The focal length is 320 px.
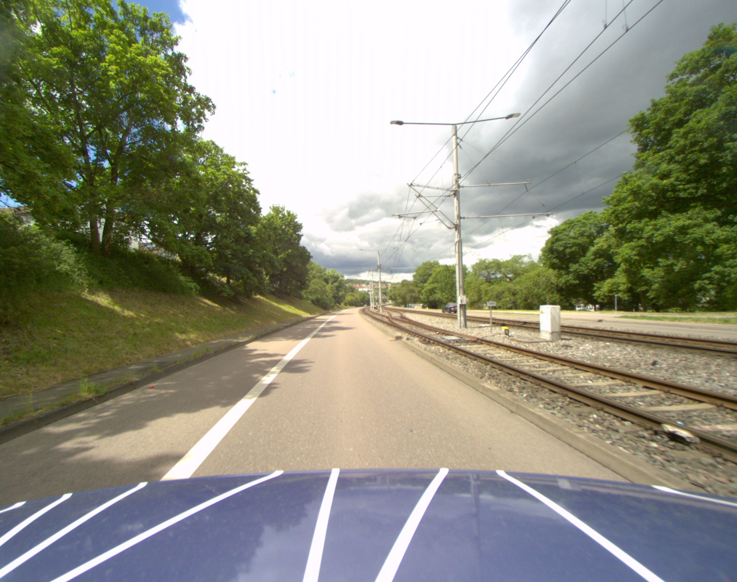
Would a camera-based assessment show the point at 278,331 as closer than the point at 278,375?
No

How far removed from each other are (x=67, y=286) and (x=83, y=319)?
118 inches

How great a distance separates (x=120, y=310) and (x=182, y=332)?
2.35 m

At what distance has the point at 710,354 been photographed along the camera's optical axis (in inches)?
324

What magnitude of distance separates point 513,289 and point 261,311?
4158 centimetres

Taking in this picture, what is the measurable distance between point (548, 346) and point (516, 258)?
185ft

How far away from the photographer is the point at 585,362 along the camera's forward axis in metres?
8.35

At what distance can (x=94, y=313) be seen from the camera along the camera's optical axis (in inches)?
404

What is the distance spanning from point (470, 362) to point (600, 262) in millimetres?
55219

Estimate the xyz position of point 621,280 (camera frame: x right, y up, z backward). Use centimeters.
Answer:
(3527, 125, -4974)

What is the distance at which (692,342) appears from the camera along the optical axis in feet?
35.8

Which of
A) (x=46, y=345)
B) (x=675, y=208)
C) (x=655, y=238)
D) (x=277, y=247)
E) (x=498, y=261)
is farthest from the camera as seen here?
(x=498, y=261)

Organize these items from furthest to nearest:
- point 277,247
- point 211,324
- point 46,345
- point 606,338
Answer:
1. point 277,247
2. point 211,324
3. point 606,338
4. point 46,345

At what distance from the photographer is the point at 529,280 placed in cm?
5457

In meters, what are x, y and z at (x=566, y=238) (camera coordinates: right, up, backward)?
(31.48, 8.26, -56.35)

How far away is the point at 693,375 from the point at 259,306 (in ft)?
104

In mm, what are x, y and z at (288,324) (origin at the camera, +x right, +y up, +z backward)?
(-6852, -2803, -26148)

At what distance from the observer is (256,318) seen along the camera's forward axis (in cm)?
2486

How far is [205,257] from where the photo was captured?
17.8m

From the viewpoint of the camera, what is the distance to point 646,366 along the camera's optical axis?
25.8 feet

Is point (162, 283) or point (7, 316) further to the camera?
point (162, 283)

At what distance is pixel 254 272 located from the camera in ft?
95.2

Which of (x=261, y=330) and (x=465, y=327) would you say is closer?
(x=465, y=327)
